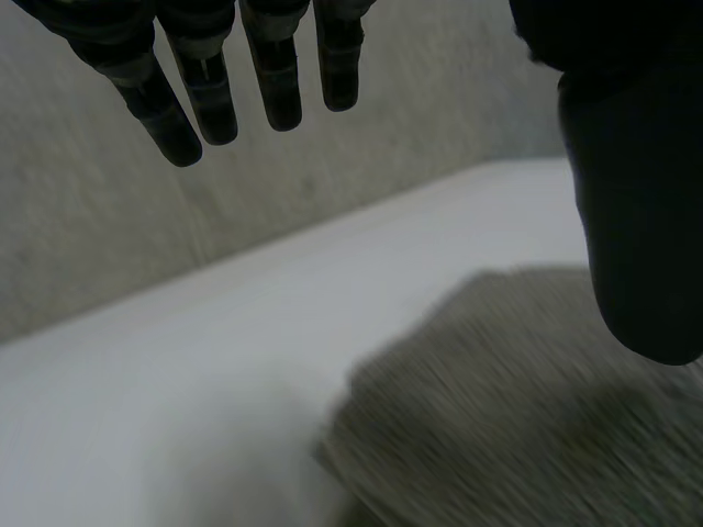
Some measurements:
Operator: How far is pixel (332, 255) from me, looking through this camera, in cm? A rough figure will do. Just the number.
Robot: 56
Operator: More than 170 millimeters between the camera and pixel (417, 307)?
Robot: yes
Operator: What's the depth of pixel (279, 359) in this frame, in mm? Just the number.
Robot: 332
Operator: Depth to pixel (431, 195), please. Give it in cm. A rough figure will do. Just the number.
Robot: 80
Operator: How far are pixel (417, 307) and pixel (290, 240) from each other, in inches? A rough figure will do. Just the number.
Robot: 15
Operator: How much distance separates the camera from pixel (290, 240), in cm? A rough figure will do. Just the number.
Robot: 70
